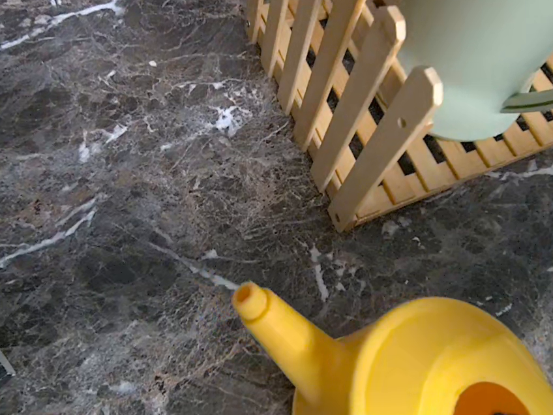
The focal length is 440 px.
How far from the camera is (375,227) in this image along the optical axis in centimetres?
35.9

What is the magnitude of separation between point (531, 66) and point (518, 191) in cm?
11.9

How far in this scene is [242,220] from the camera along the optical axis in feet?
1.127

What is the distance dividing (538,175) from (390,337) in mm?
304

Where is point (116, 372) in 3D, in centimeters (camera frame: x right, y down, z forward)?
(-10.6, 10.1, 29.3)

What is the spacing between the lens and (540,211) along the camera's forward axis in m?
0.386

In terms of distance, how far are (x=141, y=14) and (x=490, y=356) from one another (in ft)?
1.263

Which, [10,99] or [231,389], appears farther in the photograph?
[10,99]

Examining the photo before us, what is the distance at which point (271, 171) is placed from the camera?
36.4 cm

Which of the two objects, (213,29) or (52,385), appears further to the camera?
(213,29)

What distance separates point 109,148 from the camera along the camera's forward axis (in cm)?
35.0

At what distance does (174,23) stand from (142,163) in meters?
0.142

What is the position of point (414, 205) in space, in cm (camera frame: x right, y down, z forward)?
(11.6, -0.3, 37.1)

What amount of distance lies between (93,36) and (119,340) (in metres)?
0.253

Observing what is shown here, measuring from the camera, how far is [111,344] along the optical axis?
0.979 ft

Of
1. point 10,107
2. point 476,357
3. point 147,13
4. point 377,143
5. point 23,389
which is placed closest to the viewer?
point 476,357

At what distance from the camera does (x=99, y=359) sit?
0.964 feet

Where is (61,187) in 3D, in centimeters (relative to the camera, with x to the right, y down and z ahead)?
(-16.5, -1.5, 33.3)

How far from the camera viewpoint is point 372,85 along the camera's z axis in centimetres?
24.5

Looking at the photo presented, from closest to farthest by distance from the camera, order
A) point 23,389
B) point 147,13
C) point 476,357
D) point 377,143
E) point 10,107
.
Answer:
1. point 476,357
2. point 377,143
3. point 23,389
4. point 10,107
5. point 147,13

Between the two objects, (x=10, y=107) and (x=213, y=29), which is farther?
(x=213, y=29)

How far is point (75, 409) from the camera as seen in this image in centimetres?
28.2

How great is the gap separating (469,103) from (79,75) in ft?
1.061
